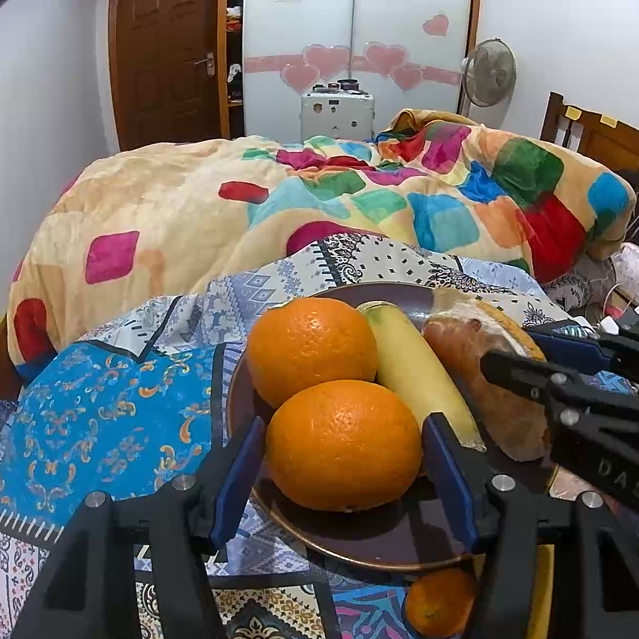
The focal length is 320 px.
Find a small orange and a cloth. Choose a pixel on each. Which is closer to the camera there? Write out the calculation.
Small orange: at (304, 343), depth: about 13.7 cm
Cloth: at (342, 608), depth: about 10.7 cm
Depths: 10.7 < 13.7
Closer: cloth
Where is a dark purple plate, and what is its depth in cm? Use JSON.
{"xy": [406, 535], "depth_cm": 12.3}
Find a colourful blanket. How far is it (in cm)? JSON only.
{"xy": [153, 221], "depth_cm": 39.2}
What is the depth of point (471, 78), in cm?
109.4
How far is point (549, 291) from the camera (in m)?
0.531
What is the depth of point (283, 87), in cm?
139.4
